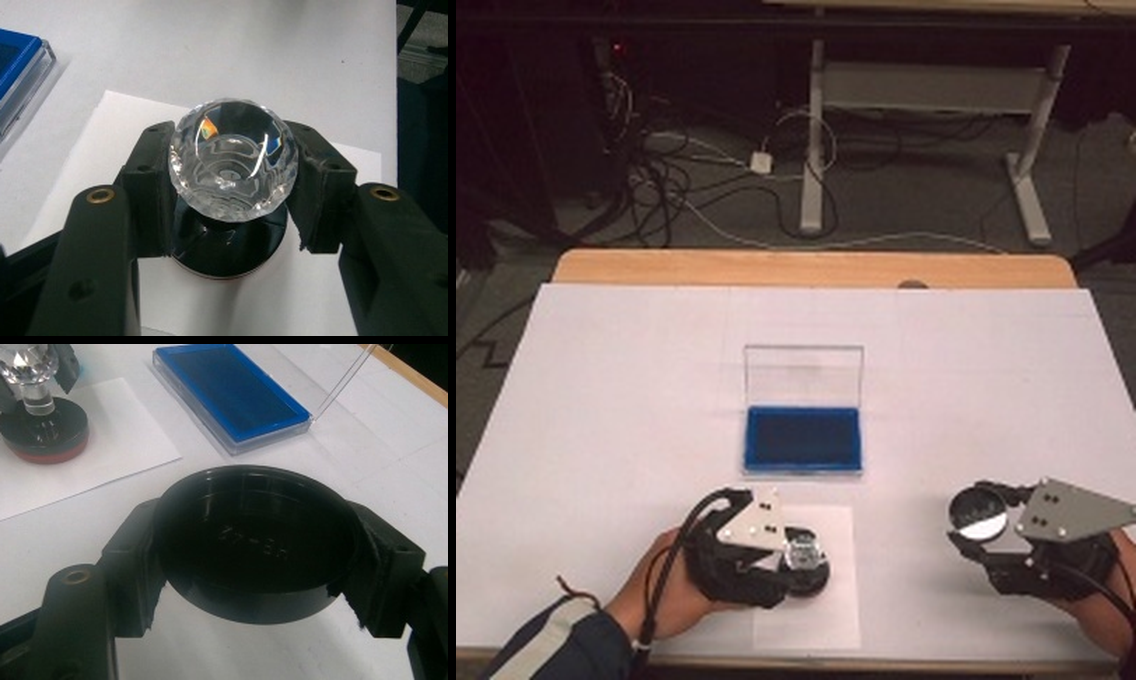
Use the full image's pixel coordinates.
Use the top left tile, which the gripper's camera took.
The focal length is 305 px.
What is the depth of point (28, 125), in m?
0.15
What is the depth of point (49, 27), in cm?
18.4
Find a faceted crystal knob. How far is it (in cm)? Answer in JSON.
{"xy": [233, 160], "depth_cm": 8.0}
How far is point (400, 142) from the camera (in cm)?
23.5
